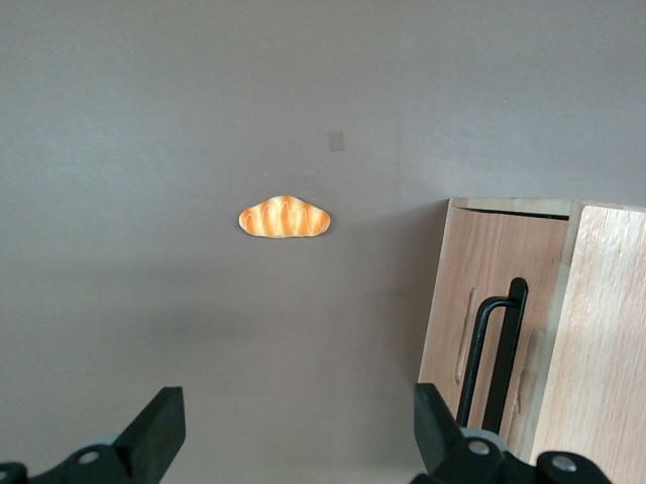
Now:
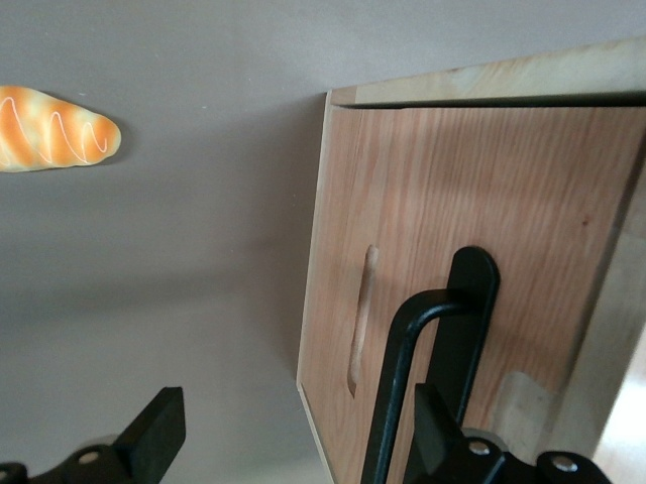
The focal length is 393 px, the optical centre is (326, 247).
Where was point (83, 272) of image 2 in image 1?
[295, 297]
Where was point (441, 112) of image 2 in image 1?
[508, 217]
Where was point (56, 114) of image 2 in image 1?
[303, 209]
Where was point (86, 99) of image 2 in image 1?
[314, 201]
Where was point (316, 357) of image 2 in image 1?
[433, 372]
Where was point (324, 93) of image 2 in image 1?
[448, 199]
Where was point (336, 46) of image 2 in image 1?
[457, 172]
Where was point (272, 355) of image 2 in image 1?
[400, 372]
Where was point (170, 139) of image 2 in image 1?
[354, 224]
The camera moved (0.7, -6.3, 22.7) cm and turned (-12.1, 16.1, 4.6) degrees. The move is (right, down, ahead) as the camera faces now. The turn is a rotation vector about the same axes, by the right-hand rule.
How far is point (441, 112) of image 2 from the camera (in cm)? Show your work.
Same point in image 1: (508, 217)
Lens distortion: small
Corrected for the turn = (508, 217) rotated by (12.1, -16.1, -4.6) degrees = (385, 127)
Shift in x = 385 − 441 = -56 px
Pixels from centre = 385 − 326 = 59 px
Depth = (focal length × move right − pixels from centre × move ahead) / shift = (393 × 0.7 − 59 × 22.7) / (-56) = (275.1 − 1339.3) / (-56) = -1064.2 / (-56) = 19.0 cm
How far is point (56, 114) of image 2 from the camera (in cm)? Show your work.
Same point in image 1: (303, 209)
Lens distortion: small
Corrected for the turn = (303, 209) rotated by (12.1, -16.1, -4.6) degrees = (176, 124)
Shift in x = 176 − 56 = 120 px
Pixels from centre = 176 − 326 = -150 px
Depth = (focal length × move right − pixels from centre × move ahead) / shift = (393 × 0.7 − (-150) × 22.7) / 120 = (275.1 − (-3405)) / 120 = 3680.1 / 120 = 30.7 cm
